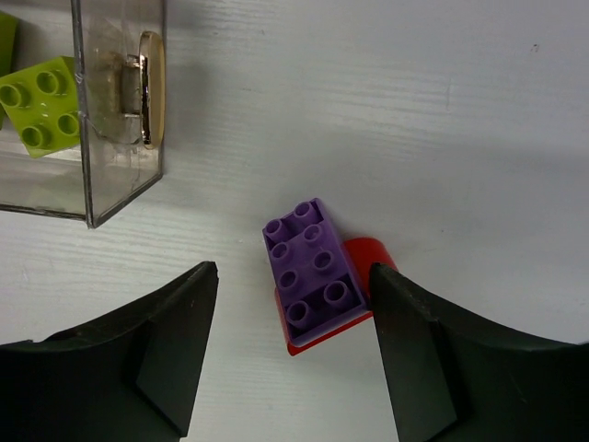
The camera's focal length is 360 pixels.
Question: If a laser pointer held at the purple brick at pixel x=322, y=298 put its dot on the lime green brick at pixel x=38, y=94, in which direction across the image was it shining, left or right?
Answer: left

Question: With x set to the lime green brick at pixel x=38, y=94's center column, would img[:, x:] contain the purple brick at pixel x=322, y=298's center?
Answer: yes

